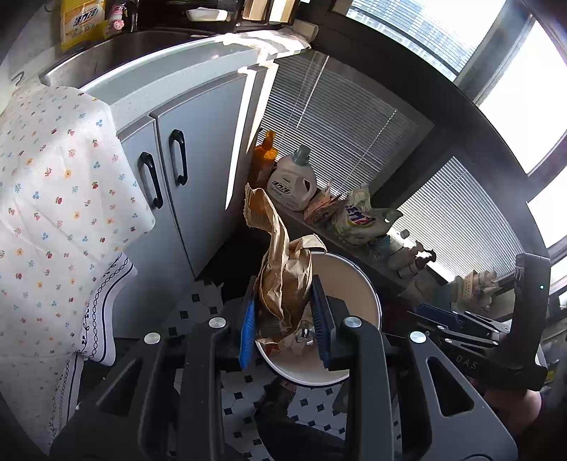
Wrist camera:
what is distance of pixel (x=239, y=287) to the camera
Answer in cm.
Depth: 94.9 centimeters.
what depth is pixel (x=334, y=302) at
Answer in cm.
9.0 centimeters from the camera.
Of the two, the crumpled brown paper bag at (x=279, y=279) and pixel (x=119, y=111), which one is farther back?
I'd go with pixel (x=119, y=111).
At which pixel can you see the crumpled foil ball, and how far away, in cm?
I can't answer that: there isn't a crumpled foil ball in the photo.
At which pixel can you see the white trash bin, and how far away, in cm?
(x=368, y=301), 40.8 centimeters
